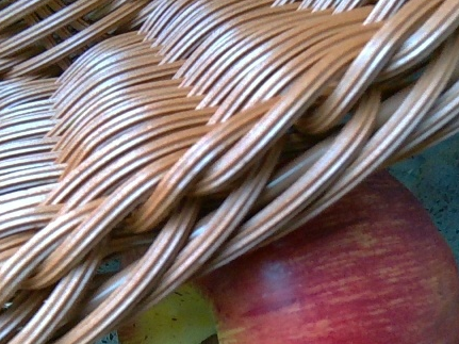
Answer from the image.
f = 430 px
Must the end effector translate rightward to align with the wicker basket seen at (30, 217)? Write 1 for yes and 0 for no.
0

